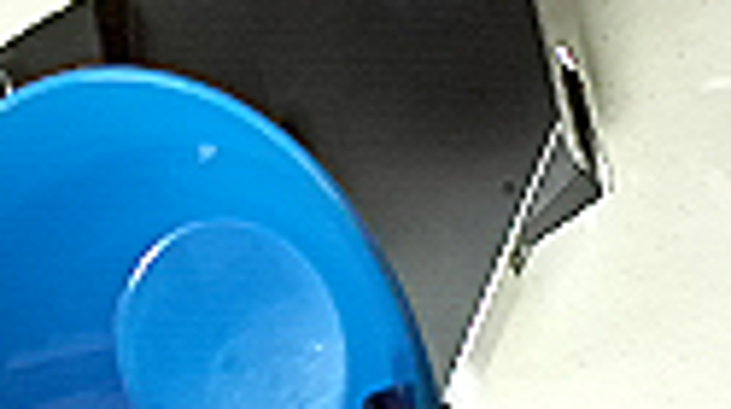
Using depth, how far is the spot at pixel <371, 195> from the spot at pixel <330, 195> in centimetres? 30
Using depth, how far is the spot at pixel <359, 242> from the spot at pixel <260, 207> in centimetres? 5
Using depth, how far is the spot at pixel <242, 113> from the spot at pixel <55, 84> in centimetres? 6
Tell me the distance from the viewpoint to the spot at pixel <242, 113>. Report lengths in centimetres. 14
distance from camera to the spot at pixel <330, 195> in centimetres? 14
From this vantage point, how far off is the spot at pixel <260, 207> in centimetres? 17
